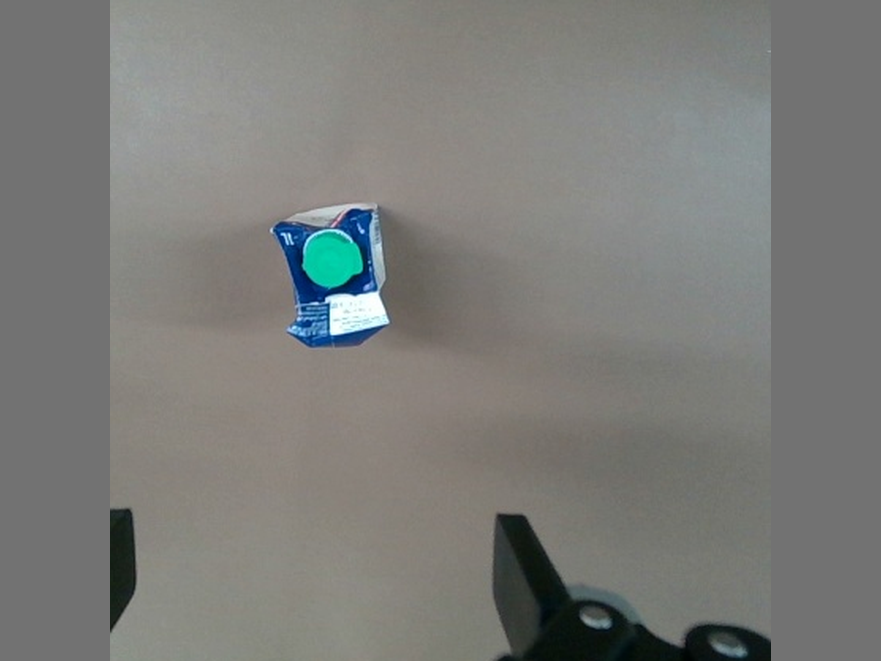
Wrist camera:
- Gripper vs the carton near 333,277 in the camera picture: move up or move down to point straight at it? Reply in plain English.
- Up, toward the carton near 333,277.
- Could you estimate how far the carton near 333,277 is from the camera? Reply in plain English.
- Depth: 354 mm.
